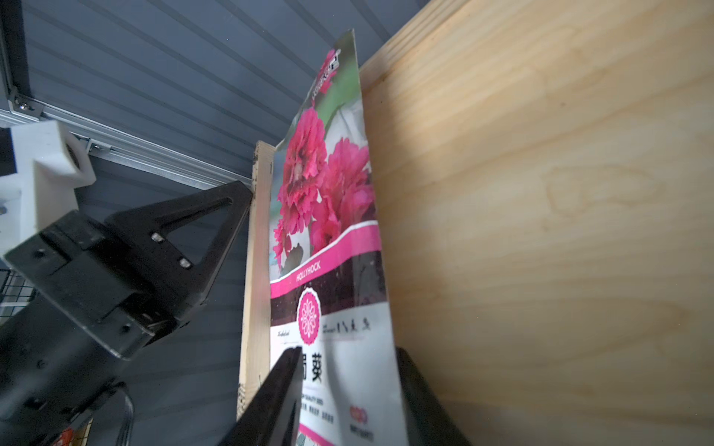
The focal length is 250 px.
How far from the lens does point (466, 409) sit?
0.083 metres

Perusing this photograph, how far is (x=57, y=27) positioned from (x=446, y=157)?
520 mm

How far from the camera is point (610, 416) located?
0.204 feet

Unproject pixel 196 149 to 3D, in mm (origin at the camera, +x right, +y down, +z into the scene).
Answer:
(-335, -144, 561)

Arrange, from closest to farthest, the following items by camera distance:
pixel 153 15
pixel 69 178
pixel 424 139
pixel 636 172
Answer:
pixel 636 172, pixel 424 139, pixel 69 178, pixel 153 15

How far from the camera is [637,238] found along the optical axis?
0.220 ft

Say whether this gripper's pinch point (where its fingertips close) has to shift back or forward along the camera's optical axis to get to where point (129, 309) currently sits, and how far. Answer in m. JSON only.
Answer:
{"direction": "forward", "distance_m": 0.025}

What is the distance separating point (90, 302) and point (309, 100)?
14.9cm

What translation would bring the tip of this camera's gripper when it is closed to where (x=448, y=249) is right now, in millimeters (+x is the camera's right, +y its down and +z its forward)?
(41, -39, 6)

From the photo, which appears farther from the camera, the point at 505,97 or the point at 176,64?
the point at 176,64

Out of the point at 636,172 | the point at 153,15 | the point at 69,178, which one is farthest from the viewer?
the point at 153,15

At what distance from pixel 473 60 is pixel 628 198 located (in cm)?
7.8

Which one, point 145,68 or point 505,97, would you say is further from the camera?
point 145,68

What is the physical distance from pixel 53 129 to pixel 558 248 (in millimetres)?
264

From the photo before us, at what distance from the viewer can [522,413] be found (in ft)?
0.241

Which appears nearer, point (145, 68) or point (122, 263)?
point (122, 263)

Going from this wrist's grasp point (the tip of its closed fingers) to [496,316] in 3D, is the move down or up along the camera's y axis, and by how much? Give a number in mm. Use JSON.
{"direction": "up", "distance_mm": 20}

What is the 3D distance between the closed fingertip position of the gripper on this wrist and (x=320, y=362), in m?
0.011

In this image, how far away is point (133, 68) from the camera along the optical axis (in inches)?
15.08

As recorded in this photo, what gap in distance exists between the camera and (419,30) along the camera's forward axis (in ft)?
0.456

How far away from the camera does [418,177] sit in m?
0.119

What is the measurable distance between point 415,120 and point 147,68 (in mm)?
459

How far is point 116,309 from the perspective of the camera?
11.7 cm

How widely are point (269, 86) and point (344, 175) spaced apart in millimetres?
389

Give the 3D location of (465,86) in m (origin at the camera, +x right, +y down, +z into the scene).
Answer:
(0.054, -0.056, 0.113)

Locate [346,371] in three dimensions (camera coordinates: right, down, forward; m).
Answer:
(0.000, 0.049, 0.086)

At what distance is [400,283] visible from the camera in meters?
0.113
